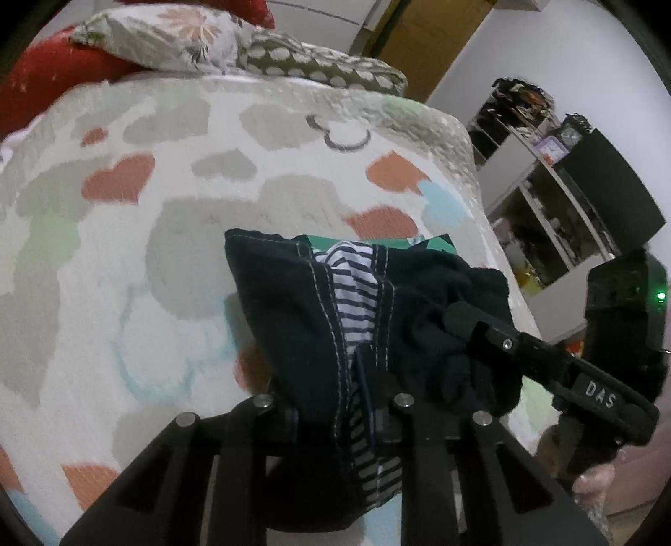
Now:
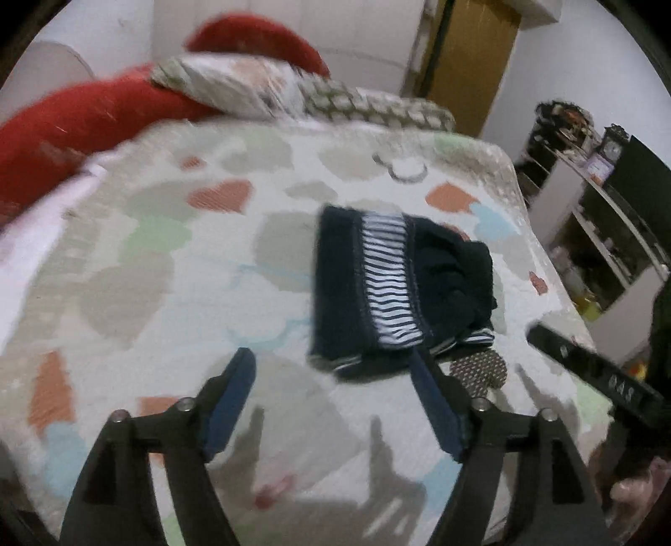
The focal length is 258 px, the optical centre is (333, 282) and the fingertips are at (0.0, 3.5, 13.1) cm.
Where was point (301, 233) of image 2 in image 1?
[206, 229]
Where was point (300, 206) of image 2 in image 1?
[208, 188]
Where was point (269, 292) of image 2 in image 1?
[164, 322]
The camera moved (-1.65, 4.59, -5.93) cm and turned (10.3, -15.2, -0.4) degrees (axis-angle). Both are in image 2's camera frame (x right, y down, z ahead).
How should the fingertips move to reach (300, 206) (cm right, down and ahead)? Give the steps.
Same point in image 1: (208, 188)
Lens distortion: too large to triangulate
Depth by eye ~ 31.3 cm
Right of the camera ~ -4.1 cm
Down from the camera ~ -9.5 cm
From the fingertips = (right, down, depth) - fingertips = (-4.1, -9.5, 31.3) - (0.0, 3.5, 13.1) = (-4.1, -13.0, 18.2) cm
Between the fingers? no
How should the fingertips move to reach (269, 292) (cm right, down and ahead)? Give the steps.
Same point in image 1: (164, 322)
Lens distortion: noticeable, but triangulation still works here
Without the rotation = (164, 322) rotated by (-10.3, 15.2, 0.4) degrees = (244, 363)
Disparity in y = 363 - 292 = 71 px
Pixels from centre = 363 - 282 = 81 px
Depth = (focal length * move down - pixels from centre * move ahead) / disparity = (258 * 4.59 - 81 * (-5.93)) / 71 = (1184.22 - (-480.33)) / 71 = 1664.55 / 71 = 23.4 cm
Right of the camera = (x - centre x) * depth / focal length = (269 - 333) * 23.4 / 258 = -5.8 cm
Down from the camera = (y - centre y) * depth / focal length = (292 - 282) * 23.4 / 258 = 0.9 cm
From the fingertips = (right, down, depth) - fingertips = (-5.8, 0.9, 23.4) - (0.0, 3.5, 13.1) = (-5.8, -2.6, 10.3) cm
Between the fingers? no
